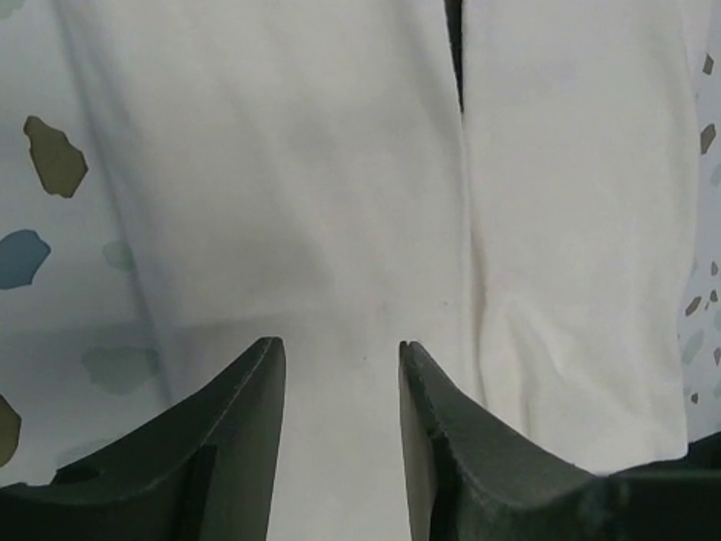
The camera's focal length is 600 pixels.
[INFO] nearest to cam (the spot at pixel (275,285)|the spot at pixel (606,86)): spot at pixel (275,285)
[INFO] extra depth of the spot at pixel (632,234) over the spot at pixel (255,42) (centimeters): 11.0
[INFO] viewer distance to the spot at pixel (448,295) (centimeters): 21.8
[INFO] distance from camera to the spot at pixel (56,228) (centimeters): 14.5
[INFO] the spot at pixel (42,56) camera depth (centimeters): 13.2
